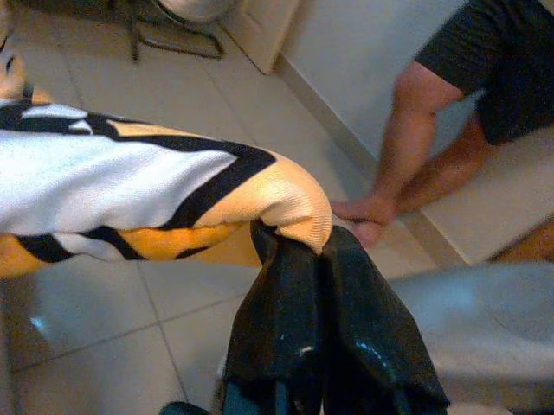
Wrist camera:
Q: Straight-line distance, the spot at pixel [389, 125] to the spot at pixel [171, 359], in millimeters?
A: 725 millimeters
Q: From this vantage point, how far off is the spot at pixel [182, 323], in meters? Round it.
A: 0.75 meters
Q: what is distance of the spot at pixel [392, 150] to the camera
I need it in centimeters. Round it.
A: 89 centimeters
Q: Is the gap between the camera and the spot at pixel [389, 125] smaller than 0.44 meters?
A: no
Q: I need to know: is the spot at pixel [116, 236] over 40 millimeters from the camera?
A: yes
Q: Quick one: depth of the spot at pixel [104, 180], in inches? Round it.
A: 4 inches
